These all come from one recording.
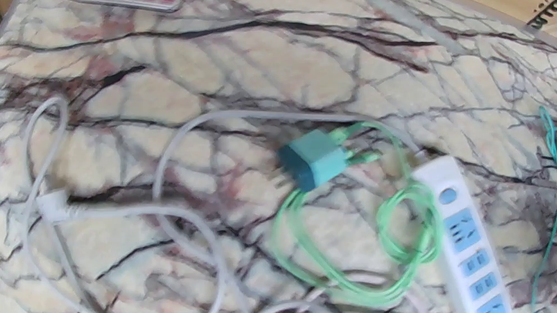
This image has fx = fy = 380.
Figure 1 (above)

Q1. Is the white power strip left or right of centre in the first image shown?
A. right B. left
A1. A

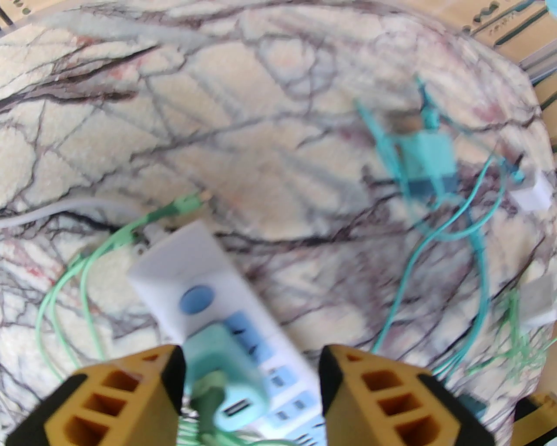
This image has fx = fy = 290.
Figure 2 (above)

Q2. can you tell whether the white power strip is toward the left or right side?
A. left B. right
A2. A

